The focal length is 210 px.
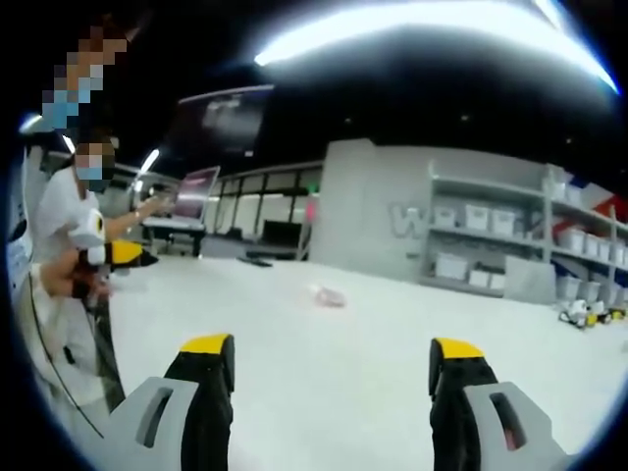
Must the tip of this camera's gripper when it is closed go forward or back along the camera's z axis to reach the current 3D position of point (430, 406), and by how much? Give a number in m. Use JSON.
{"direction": "forward", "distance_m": 0.020}

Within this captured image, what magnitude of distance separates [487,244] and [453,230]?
2.919ft

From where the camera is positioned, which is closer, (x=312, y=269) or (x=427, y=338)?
(x=427, y=338)

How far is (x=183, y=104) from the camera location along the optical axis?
27.08 inches

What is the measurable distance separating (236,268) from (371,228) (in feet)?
8.124

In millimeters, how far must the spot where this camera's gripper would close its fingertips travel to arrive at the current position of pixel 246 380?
129

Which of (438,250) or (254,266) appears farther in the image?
(438,250)

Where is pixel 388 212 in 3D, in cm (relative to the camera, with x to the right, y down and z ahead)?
(87.7, -47.6, 289.2)

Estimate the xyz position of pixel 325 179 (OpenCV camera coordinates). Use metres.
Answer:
(-0.033, -1.081, 3.271)

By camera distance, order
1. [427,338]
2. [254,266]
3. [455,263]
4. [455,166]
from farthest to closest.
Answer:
[455,166]
[455,263]
[254,266]
[427,338]

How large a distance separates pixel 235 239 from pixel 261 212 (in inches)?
89.57

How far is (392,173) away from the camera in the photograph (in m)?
2.904

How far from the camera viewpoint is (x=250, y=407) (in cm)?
12.9

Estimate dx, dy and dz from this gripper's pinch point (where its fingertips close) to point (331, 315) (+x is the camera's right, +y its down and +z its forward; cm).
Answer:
(-0.3, 9.2, 29.3)

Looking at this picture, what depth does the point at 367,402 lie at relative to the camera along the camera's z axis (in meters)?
0.161

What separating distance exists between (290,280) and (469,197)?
2675mm

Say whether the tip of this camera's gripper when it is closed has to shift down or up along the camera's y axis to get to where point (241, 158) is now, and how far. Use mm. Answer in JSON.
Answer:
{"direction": "up", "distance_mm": 405}

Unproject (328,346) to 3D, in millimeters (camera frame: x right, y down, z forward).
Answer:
(1, 148, 279)

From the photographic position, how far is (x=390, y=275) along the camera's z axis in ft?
9.159

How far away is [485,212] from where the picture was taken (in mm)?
1704

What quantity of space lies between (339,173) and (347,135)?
729 mm

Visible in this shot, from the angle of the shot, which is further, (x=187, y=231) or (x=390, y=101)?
(x=390, y=101)

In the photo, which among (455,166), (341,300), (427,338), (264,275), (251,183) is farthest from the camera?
(251,183)

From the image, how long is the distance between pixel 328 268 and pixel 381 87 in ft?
7.784

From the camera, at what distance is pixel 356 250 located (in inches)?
118.77

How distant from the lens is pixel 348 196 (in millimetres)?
3092

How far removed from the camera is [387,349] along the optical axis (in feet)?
0.949
